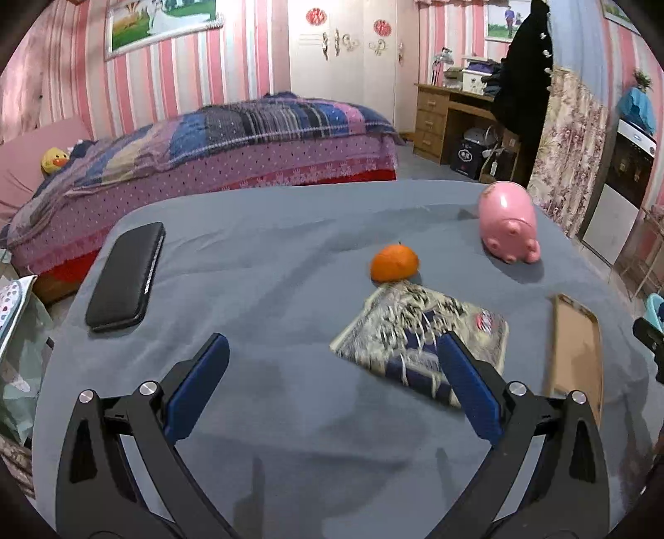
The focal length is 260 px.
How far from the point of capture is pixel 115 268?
213mm

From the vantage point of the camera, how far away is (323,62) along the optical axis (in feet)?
6.231

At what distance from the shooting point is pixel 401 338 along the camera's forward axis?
0.554 ft

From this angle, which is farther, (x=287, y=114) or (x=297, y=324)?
(x=287, y=114)

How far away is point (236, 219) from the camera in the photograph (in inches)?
11.58

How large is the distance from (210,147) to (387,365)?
981mm

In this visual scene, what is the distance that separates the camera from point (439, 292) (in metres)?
0.214

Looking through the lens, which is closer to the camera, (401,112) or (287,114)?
(287,114)

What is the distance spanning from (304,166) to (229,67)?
2.183 meters

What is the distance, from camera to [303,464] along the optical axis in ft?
0.370

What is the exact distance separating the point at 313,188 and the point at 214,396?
29.6 centimetres

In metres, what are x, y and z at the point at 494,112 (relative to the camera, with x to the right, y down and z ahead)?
(1.126, -1.046, 1.277)

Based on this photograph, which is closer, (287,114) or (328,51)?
(287,114)

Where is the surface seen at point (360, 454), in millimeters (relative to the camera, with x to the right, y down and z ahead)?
(17, 110, 118)

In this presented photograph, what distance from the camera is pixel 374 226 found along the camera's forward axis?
279 millimetres

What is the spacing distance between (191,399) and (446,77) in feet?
9.649

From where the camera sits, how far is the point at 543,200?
0.838 m
